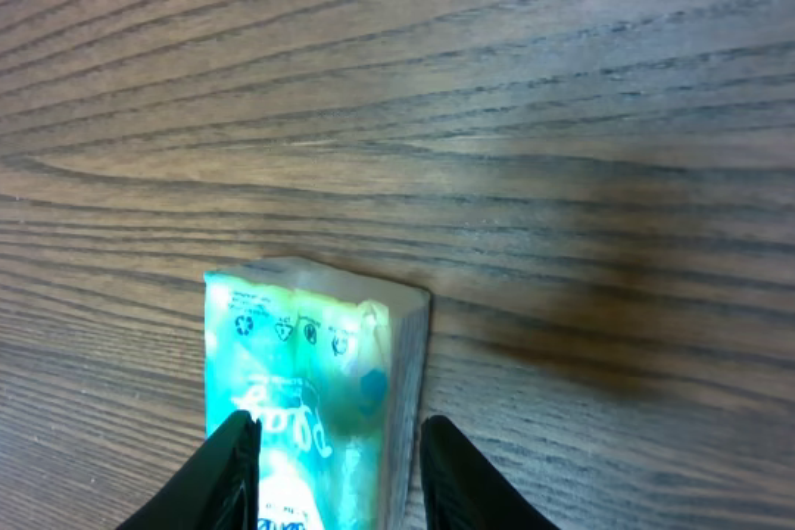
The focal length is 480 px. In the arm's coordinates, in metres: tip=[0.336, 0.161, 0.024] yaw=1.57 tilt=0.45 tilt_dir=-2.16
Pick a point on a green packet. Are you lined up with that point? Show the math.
Green packet: pixel (296, 343)
Going straight down, the gripper lands at: (359, 428)
Offset right in the image: about -0.016 m
Offset up in the image: about 0.015 m
Image right, in the arm's axes = (cos(yaw), sin(yaw)) = (cos(1.57), sin(1.57)) = (0.001, 1.000)
Image up, in the arm's axes = (-sin(yaw), cos(yaw)) = (-1.000, 0.001)
Move = offset right * image right + offset up * image up = -0.016 * (0.001, 1.000) + 0.015 * (-1.000, 0.001) = (-0.015, -0.016) m
Goal = tip + move = (0.336, 0.161) + (-0.015, -0.016) = (0.321, 0.145) m
Length of the move = sqrt((-0.015)^2 + (-0.016)^2) = 0.022 m
Lined up (within 0.02 m)? 0.022 >= 0.02, so no
